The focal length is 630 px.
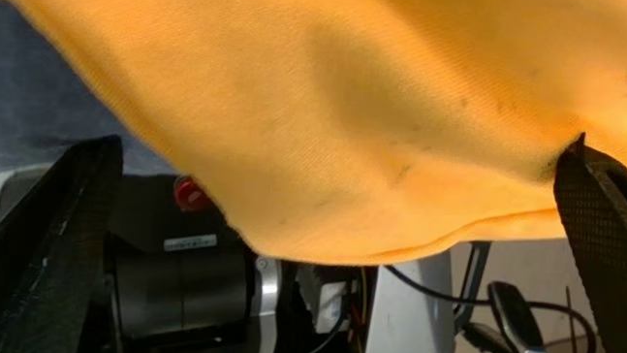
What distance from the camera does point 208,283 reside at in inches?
22.05

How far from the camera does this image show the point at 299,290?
615 mm

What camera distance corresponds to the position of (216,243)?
528mm

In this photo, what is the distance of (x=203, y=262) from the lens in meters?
0.547

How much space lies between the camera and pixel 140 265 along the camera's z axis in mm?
528

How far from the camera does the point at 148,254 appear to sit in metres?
0.521

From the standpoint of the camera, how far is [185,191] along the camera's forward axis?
47.2 centimetres

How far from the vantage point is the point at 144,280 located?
538mm
